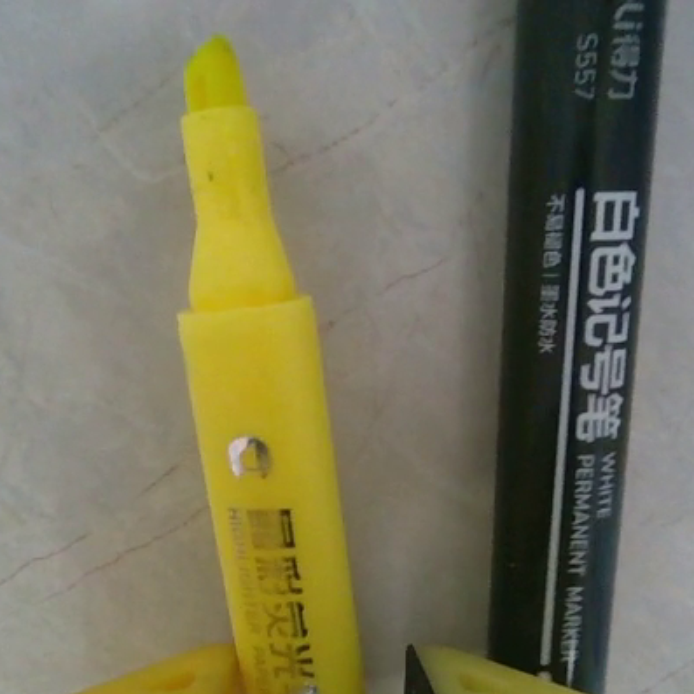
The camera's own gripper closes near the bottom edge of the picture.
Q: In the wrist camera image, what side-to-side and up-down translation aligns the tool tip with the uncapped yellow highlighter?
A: Left 1 centimeter / up 3 centimeters
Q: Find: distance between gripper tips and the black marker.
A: 5 centimeters
